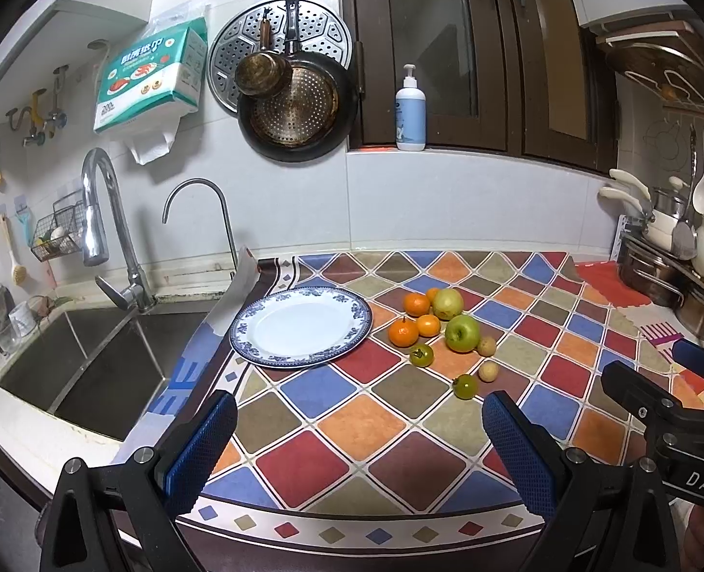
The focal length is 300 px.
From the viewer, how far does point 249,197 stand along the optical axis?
1.894ft

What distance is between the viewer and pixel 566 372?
0.313 meters

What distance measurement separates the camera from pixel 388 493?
8.21 inches

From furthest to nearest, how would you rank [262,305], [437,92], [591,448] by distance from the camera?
[437,92]
[262,305]
[591,448]

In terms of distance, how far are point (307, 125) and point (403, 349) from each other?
0.413m

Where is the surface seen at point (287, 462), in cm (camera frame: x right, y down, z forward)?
(-6.3, 16.7, 24.2)

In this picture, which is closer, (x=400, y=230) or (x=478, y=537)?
(x=478, y=537)

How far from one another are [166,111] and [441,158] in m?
0.540

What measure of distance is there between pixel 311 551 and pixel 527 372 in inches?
12.75

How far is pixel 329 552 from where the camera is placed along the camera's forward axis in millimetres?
159

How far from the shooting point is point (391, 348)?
1.301ft

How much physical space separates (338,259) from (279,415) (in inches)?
14.54

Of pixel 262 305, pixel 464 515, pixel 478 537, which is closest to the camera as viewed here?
pixel 478 537

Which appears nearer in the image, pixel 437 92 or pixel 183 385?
pixel 183 385

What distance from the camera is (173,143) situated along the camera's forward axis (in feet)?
1.680

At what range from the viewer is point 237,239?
2.035 feet

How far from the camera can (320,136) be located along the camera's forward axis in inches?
19.32

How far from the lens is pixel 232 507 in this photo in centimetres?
19.3

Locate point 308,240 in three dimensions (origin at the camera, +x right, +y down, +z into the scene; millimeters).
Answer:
(-91, -97, 623)

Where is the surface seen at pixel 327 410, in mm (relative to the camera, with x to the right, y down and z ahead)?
(-27, 135, 303)

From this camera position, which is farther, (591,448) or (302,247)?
(302,247)

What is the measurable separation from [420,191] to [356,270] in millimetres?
210

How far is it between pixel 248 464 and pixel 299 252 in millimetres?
458
